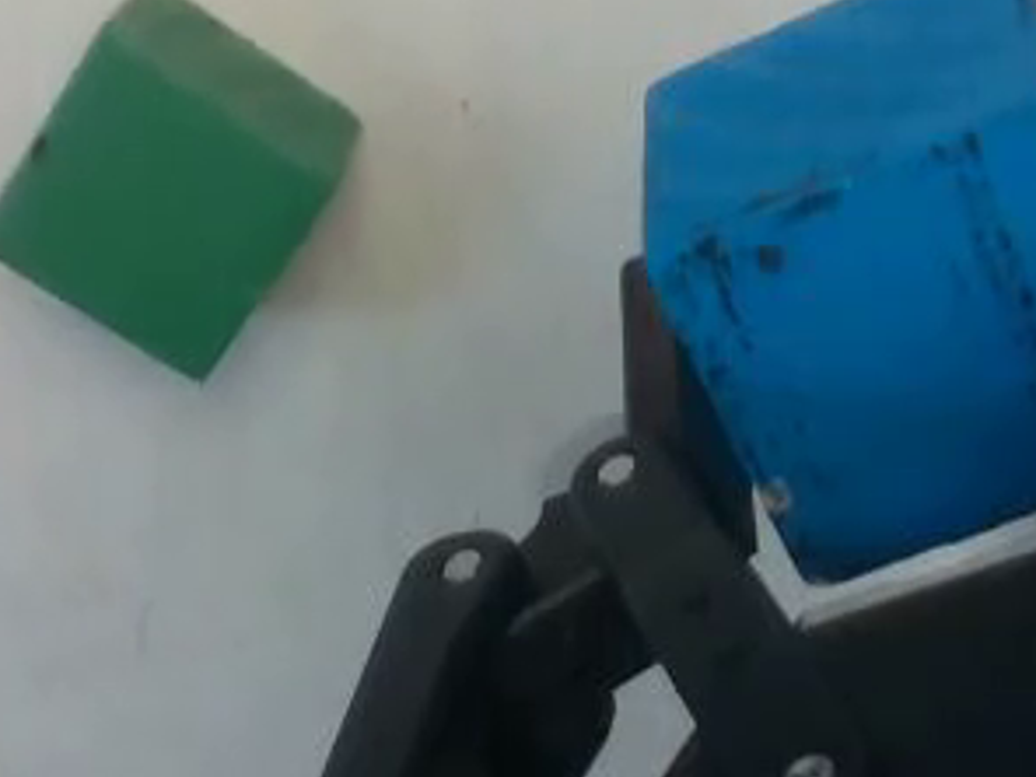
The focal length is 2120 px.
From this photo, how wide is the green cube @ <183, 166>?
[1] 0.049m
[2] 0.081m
1
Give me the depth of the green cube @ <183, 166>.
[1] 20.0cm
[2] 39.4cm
2
